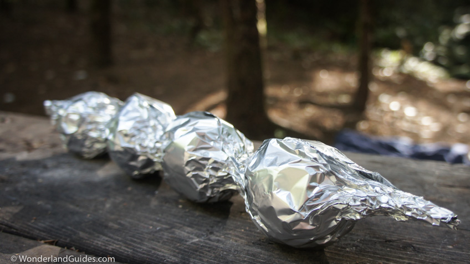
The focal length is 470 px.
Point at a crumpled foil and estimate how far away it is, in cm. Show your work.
Position in the image: (322, 194)
Edges: (245, 182), (455, 216)
Size in the image = √((455 - 245)² + (216 - 182)²) = 213 px
Real size ≈ 14.5 cm
Distance = focal length · real size / size in the image = 470 · 14.5 / 213 = 32.0 cm
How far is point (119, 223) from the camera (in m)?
0.386
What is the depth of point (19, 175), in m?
0.466
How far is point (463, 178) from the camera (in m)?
0.465
